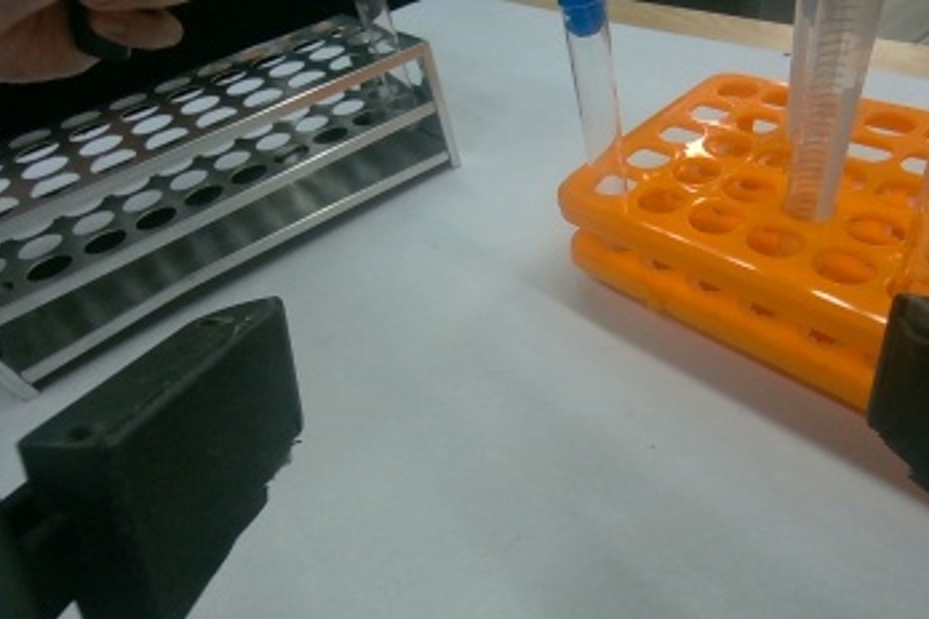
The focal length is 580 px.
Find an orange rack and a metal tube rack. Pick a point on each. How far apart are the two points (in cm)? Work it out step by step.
Orange rack: pixel (772, 278), depth ~ 17.8 cm
Metal tube rack: pixel (118, 166), depth ~ 24.4 cm
Gap in the image plane ~ 25.6 cm
Depth gap = 24.4 - 17.8 = 6.6 cm
Total distance = sqrt(gap in the image plane**2 + depth gap**2) = sqrt(25.6**2 + 6.6**2) = 26.4 cm
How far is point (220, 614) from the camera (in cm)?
17.6
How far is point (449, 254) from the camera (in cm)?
28.9
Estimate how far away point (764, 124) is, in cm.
24.7
